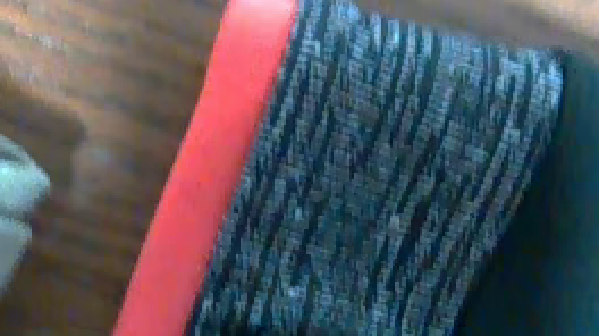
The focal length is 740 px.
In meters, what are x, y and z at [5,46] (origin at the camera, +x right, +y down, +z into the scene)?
(-0.042, -0.018, 0.103)

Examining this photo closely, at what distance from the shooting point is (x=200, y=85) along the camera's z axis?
111 millimetres

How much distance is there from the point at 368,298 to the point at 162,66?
0.150 feet

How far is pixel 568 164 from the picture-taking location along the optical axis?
0.119 metres

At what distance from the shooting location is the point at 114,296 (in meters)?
0.103

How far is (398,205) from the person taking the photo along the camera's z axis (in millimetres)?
109

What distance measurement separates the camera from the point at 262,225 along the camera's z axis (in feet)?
0.338

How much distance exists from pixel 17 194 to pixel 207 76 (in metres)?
0.032

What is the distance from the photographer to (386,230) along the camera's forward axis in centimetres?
10.9

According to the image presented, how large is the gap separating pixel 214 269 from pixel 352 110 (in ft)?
0.097

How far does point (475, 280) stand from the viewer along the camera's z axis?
11.4 cm

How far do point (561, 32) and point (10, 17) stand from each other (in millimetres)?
90

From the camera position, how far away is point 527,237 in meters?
0.117

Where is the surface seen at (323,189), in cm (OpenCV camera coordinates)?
(0.3, 0.3, 10.5)

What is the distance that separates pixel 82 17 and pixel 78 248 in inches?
1.34

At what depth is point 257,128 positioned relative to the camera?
0.103m

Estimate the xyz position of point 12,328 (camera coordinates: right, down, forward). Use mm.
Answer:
(-39, 22, 99)
